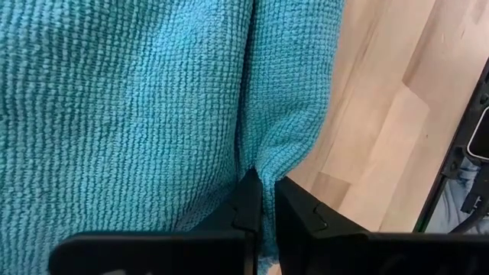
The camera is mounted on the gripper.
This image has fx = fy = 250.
[INFO] tool-frame up/down offset to the teal microfiber towel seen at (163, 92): up 4 centimeters
[INFO] required lateral move for the teal microfiber towel: left
